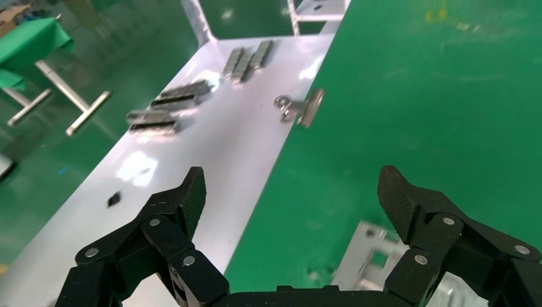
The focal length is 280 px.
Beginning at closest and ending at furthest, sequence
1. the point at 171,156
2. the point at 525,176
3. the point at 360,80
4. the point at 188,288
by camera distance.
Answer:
1. the point at 188,288
2. the point at 525,176
3. the point at 360,80
4. the point at 171,156

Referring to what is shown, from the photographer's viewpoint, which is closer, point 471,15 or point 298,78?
point 471,15

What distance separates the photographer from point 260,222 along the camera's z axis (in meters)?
0.31

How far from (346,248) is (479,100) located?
0.823 feet

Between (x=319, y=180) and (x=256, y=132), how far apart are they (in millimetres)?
268

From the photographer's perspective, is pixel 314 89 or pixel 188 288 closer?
pixel 188 288

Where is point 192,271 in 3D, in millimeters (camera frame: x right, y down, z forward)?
(-24, 35, 84)

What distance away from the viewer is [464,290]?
0.726 feet

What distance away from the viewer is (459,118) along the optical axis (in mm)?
328

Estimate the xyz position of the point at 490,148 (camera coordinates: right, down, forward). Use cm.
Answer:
(23.4, -0.9, 29.4)

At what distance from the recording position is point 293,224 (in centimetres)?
29.8

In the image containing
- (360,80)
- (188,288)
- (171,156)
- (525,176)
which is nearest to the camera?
(188,288)

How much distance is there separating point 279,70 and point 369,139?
0.40 metres

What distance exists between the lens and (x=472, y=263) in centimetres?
9.9

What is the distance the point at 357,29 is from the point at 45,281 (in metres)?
0.72

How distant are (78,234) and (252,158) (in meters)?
0.37

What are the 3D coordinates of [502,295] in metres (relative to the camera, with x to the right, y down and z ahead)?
(0.076, 0.045, 0.090)

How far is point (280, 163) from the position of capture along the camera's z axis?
1.155 ft

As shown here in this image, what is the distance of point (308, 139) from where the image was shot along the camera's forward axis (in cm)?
36.4

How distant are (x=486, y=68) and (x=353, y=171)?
0.24 meters

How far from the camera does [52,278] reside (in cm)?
49.7

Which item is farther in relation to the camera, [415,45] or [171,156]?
[171,156]

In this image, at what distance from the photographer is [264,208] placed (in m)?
0.32
